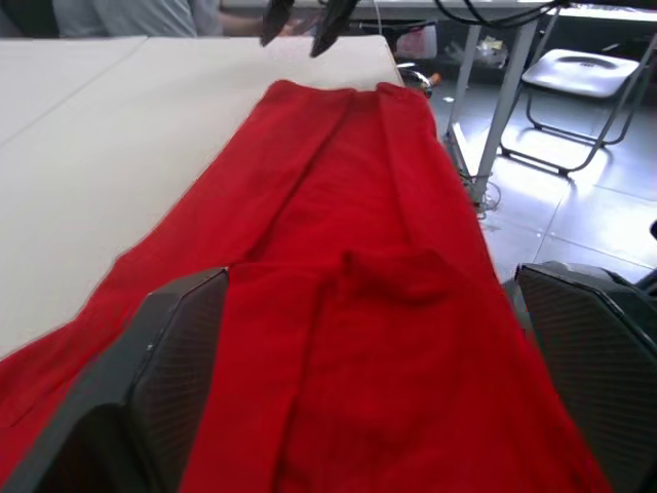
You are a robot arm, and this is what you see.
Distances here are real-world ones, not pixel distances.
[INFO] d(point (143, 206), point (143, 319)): 0.270 m.
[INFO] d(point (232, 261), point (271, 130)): 0.194 m.
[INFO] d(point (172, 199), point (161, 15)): 0.868 m.
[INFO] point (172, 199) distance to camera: 0.318 m.
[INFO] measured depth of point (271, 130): 0.393 m.
